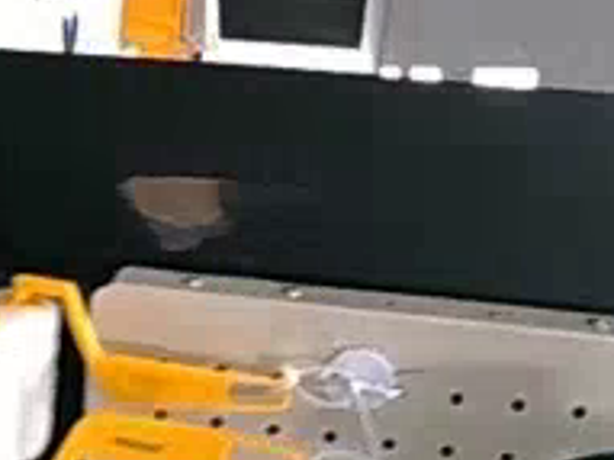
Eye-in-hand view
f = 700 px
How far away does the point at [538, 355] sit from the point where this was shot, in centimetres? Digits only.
36
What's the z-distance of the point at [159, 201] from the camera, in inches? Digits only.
15
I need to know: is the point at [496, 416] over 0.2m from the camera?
yes
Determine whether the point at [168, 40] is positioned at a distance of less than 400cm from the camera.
yes
